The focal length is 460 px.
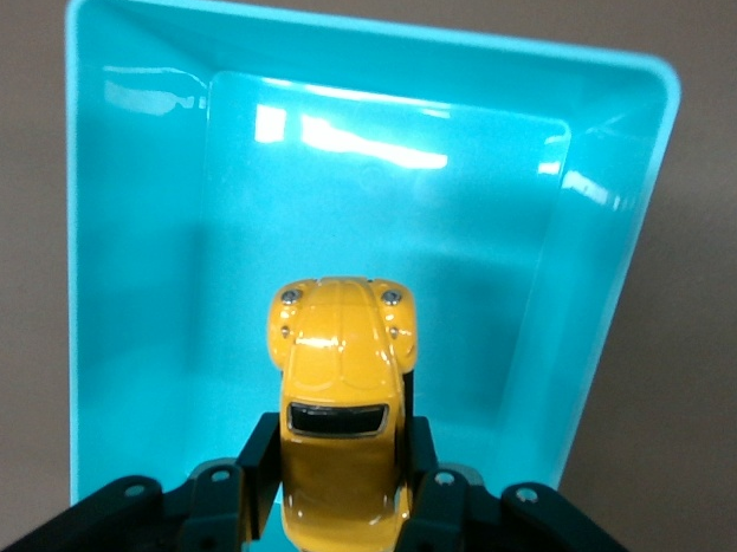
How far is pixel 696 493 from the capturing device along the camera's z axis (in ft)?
0.953

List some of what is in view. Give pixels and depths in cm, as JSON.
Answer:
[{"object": "smooth teal plastic bin", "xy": [133, 292], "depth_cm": 25.5}]

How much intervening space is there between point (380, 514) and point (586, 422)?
0.211m

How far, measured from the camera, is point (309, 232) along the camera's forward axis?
0.973ft

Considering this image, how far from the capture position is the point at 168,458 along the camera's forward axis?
0.326 meters

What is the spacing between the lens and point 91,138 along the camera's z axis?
0.207 metres

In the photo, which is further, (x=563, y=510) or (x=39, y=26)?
(x=39, y=26)

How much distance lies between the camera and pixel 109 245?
23.1 centimetres

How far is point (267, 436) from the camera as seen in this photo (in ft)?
0.466

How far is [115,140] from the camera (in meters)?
0.221

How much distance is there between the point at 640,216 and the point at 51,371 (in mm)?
406

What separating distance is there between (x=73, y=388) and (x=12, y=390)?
197mm

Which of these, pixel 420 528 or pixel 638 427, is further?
pixel 638 427

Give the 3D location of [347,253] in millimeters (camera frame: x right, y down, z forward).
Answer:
(-14, -14, 295)

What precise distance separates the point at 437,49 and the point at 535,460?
19.8 centimetres

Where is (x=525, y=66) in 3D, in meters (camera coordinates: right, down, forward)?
(0.063, -0.084, 0.183)

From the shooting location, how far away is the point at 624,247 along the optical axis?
6.99 inches

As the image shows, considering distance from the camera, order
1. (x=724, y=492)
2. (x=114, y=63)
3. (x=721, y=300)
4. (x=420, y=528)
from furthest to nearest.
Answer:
(x=724, y=492)
(x=721, y=300)
(x=114, y=63)
(x=420, y=528)
